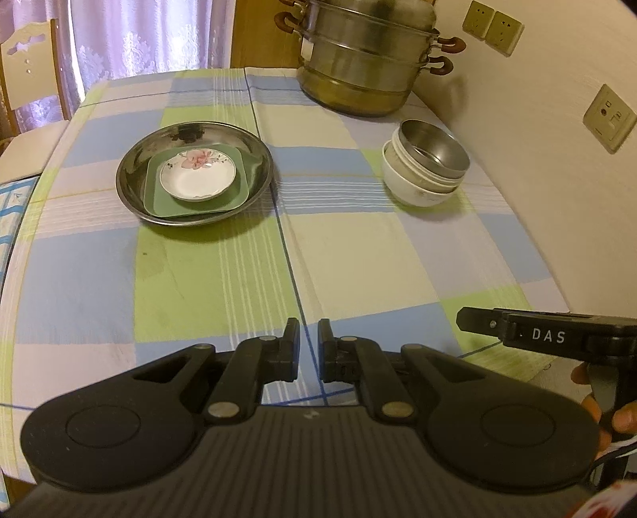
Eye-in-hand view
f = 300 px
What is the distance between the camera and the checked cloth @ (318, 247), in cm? 37 cm
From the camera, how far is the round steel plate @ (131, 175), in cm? 34 cm
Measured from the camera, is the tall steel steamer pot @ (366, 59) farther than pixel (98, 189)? Yes
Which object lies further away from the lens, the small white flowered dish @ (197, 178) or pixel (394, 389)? The small white flowered dish @ (197, 178)
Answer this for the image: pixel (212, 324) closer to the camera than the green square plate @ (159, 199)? Yes
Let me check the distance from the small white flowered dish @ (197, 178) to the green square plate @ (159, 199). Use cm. 6 cm
